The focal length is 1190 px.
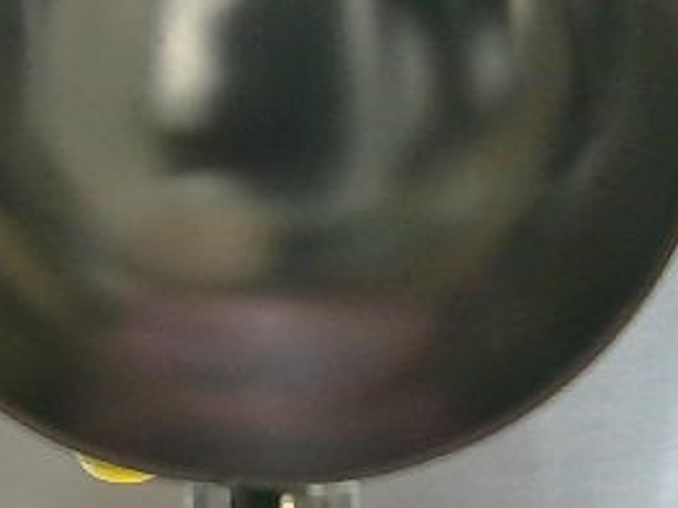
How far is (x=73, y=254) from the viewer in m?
0.076

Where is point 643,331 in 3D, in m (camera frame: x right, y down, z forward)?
(0.158, 0.041, 0.657)

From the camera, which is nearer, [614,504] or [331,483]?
[331,483]

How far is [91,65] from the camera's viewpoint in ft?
0.242

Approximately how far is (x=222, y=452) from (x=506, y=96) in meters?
0.030

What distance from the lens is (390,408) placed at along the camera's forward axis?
0.081 m

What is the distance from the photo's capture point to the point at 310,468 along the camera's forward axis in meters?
0.080

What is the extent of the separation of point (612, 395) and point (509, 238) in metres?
0.673

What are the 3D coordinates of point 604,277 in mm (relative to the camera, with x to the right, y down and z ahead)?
(18, 2, 87)

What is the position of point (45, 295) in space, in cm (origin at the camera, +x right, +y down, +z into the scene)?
(-2.0, 0.3, 7.8)

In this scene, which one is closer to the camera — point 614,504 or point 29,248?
point 29,248

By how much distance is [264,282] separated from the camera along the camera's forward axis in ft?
0.248

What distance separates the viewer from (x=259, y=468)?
3.15 inches

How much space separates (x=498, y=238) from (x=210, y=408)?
0.022m

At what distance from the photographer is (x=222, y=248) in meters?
0.075

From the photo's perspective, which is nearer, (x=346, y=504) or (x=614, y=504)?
(x=346, y=504)

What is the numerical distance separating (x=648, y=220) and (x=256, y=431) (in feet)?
0.104

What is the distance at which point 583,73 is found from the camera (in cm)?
8.3

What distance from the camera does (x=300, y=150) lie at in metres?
0.075
